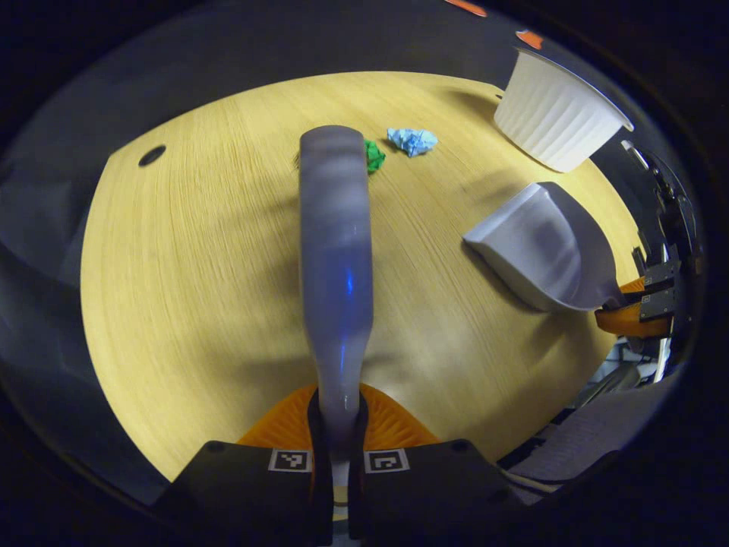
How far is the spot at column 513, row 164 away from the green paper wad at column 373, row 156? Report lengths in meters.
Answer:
Roughly 0.248 metres in a straight line.
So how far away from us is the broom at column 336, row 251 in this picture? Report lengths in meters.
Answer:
Maybe 0.104 metres.
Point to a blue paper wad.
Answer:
column 411, row 140
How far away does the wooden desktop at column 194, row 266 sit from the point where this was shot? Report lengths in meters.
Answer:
Looks like 0.199 metres.
